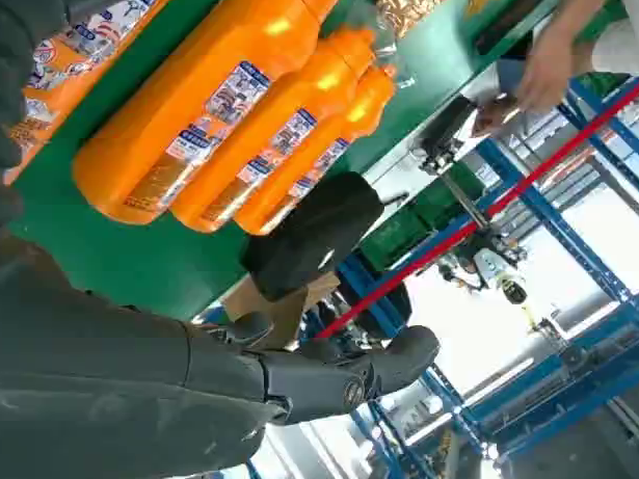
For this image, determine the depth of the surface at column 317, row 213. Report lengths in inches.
30.0in.
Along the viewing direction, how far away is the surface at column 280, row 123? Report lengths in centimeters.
45.5cm.
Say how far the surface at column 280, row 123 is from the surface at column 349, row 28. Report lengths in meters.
0.120m.
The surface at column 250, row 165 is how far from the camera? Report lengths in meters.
0.474m.
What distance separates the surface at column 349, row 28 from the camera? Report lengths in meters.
0.456m.
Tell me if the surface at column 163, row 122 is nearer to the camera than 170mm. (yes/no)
No.
